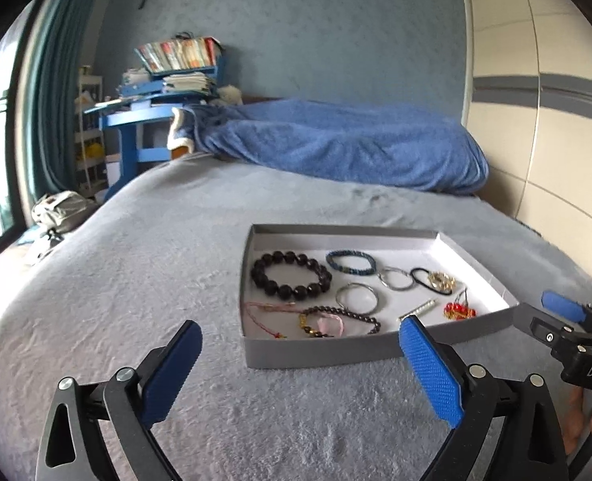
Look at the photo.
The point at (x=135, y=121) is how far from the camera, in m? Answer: 1.10
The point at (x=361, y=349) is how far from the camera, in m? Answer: 0.16
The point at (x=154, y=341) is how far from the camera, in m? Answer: 0.17
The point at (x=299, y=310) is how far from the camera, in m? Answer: 0.22
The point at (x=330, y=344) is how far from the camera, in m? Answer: 0.15
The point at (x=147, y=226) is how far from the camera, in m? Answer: 0.35
